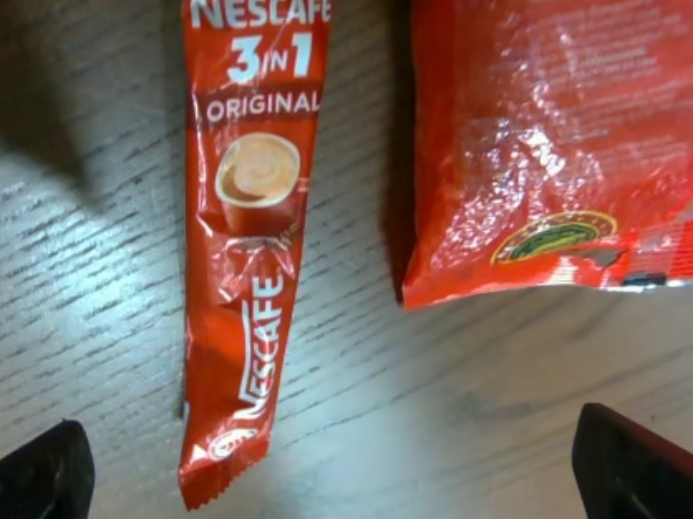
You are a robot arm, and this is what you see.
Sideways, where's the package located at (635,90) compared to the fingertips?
Estimate: 6.0 centimetres right.

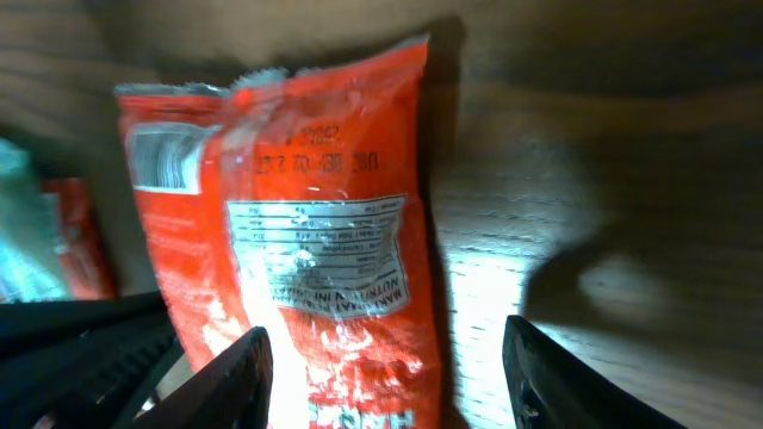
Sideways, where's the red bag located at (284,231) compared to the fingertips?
Estimate: 2.2 centimetres left.

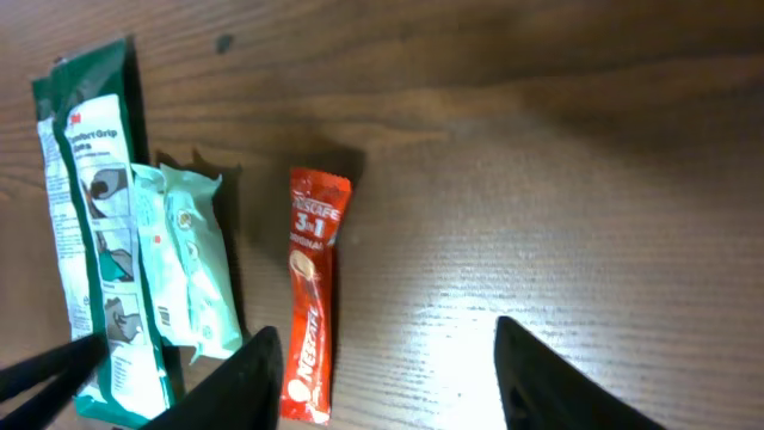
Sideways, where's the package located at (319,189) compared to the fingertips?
Estimate: 3.0 centimetres left.

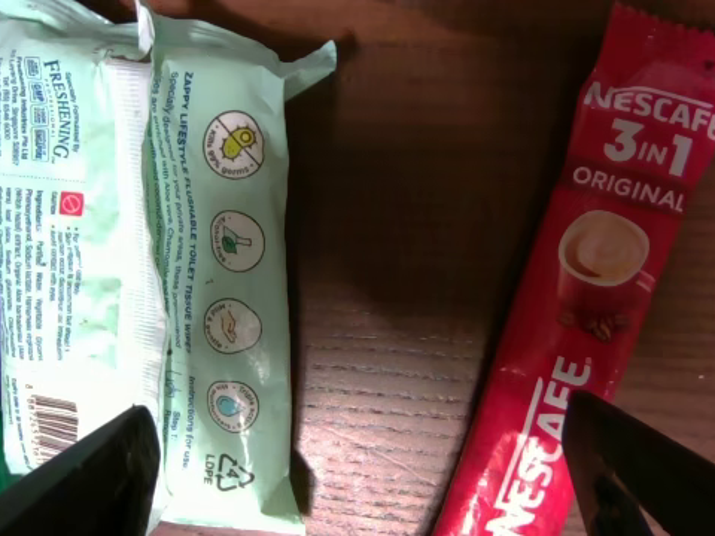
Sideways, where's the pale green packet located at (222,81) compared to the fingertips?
Estimate: 2.4 centimetres left.

